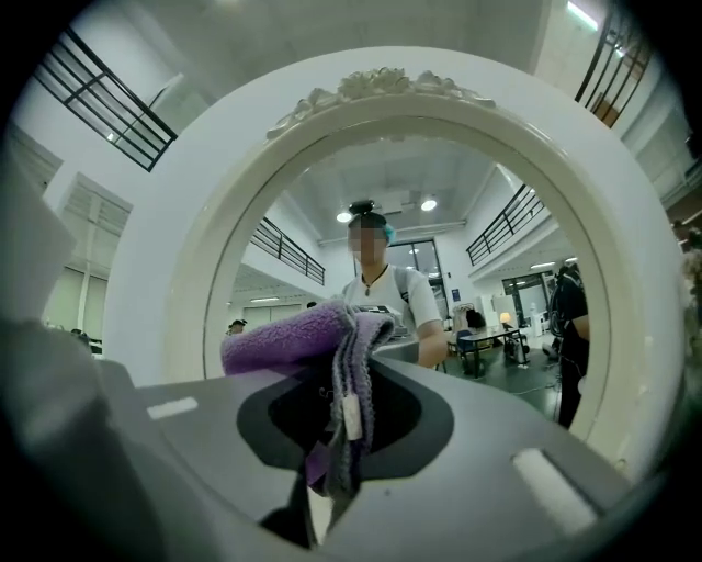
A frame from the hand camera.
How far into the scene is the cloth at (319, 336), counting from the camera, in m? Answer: 0.1 m
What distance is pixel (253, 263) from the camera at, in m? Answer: 3.2 m
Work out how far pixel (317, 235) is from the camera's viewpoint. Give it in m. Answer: 6.5 m
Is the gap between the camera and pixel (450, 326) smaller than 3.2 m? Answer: Nope
